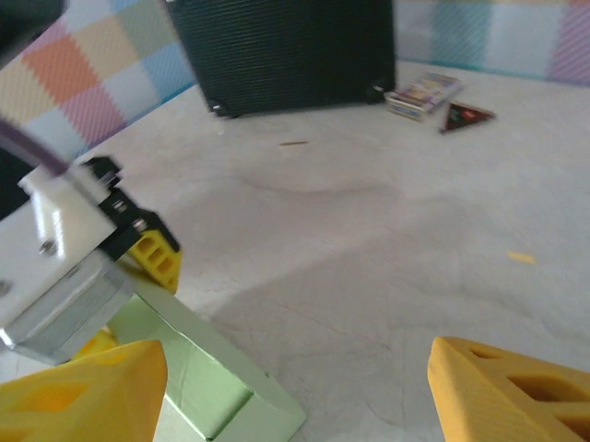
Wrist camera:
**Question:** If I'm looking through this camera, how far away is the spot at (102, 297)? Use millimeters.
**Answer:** 150 mm

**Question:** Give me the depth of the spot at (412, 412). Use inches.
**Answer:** 9.9 in

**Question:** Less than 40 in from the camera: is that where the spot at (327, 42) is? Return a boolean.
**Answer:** true

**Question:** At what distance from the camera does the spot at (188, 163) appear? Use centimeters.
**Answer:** 54.2 cm

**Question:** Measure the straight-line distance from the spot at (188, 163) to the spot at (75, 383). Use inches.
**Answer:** 19.6 in

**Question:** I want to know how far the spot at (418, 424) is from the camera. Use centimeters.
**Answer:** 24.5 cm

